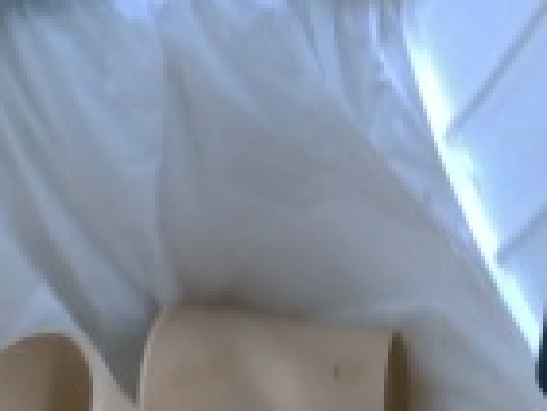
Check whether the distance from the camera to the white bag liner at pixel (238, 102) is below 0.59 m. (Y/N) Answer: Y.
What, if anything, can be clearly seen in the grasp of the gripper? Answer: No object can be clearly seen in the grasp of the gripper.
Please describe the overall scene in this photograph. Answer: The photograph is a blurry close-up dominated by pale, wrinkled material that resembles fabric or a plastic liner. Two beige, rounded objects with openings are visible along the bottom edge. A bright bluish-white strip and a pale surface with darker lines appear on the right side.
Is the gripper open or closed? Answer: This cannot be determined clearly.
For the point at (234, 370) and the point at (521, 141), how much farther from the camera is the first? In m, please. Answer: 0.106
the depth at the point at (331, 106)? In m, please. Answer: 0.237
